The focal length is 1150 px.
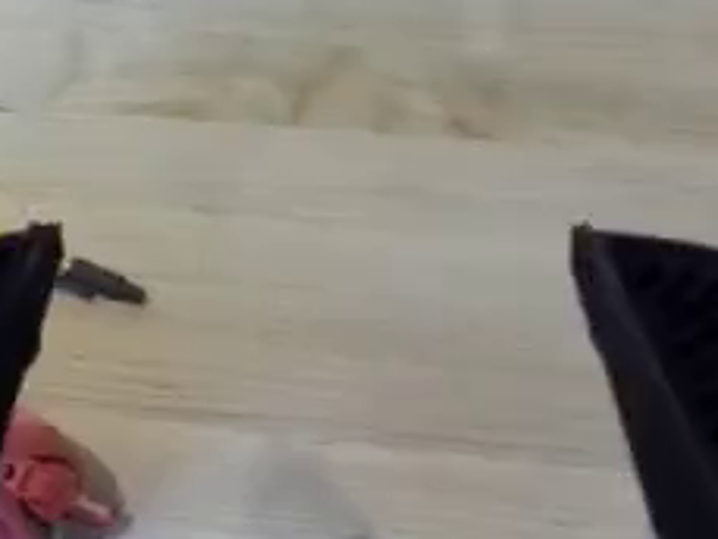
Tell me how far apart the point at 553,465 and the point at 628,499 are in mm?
28

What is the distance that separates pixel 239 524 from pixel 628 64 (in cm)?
25.7

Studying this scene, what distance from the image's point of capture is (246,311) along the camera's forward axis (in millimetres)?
467

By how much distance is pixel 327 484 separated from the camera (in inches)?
17.12

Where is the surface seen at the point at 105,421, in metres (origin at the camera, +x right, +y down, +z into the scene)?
(-0.099, 0.059, 0.451)

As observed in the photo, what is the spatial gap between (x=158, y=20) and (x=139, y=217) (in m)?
0.106

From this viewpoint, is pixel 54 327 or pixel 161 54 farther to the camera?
pixel 161 54

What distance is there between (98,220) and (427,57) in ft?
0.536

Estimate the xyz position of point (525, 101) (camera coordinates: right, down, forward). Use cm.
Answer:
(7.2, -7.4, 50.1)

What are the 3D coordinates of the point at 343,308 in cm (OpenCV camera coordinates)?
(-0.7, 1.5, 46.5)

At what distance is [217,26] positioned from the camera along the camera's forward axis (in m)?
0.530

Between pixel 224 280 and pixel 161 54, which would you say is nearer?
pixel 224 280

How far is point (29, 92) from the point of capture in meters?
0.519

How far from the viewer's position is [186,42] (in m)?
0.526

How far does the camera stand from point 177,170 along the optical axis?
19.57 inches

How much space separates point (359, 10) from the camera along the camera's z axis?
0.529 m

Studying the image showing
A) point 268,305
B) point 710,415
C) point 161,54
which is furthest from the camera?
point 161,54

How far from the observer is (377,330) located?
0.460 m

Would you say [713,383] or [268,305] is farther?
[268,305]

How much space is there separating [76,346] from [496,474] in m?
0.172

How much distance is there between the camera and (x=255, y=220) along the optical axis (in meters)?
0.484

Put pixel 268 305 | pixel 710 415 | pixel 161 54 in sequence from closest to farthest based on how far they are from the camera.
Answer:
pixel 710 415 → pixel 268 305 → pixel 161 54

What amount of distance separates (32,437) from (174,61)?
0.616 ft
